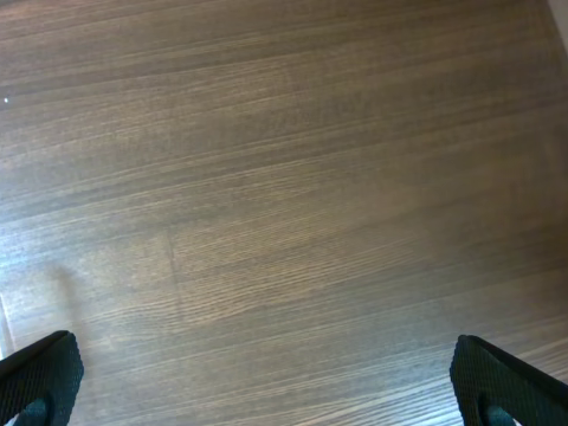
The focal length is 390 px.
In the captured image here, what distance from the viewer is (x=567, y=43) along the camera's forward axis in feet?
1.48

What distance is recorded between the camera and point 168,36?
41.1 centimetres

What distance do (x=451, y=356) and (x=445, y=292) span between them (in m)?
0.07

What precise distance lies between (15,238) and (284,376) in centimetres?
30.4

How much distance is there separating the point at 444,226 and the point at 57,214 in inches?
15.85

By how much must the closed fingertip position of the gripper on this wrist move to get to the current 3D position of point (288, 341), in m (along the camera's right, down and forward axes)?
(0.008, 0.095, 0.292)

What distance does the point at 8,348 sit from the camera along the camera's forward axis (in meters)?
0.36

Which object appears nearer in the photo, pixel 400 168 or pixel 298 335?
pixel 298 335

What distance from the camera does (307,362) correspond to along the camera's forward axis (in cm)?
38.6

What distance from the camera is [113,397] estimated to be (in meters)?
0.36

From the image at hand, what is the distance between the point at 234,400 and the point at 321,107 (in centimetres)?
31.5

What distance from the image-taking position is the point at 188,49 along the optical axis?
411 mm

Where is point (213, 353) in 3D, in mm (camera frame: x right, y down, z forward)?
(-70, 139, 379)

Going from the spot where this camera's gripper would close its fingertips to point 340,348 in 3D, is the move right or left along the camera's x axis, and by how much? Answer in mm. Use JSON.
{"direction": "right", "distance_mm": 61}

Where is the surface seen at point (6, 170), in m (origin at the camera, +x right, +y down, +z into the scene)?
(-0.286, -0.043, 0.380)

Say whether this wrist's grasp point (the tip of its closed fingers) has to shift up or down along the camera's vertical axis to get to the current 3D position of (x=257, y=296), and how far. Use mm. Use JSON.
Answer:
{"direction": "down", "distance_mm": 50}

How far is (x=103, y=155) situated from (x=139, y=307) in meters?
0.16

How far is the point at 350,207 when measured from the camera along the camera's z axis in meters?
0.41

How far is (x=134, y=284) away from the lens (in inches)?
14.92

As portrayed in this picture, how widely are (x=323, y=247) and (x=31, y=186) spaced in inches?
12.09

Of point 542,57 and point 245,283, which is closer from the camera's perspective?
point 245,283

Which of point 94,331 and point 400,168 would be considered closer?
point 94,331

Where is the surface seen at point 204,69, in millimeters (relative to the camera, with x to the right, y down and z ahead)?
(-87, -156, 410)

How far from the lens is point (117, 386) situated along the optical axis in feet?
1.20

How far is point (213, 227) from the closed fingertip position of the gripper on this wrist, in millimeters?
306
